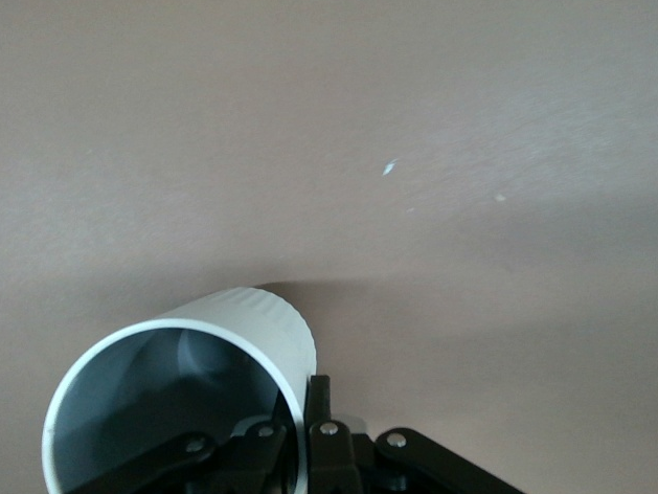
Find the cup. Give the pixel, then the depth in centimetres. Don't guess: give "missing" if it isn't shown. (185, 385), 20.2 cm
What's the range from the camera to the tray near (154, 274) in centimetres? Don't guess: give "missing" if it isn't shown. missing
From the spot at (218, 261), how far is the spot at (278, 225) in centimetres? About 4.0 cm apart.
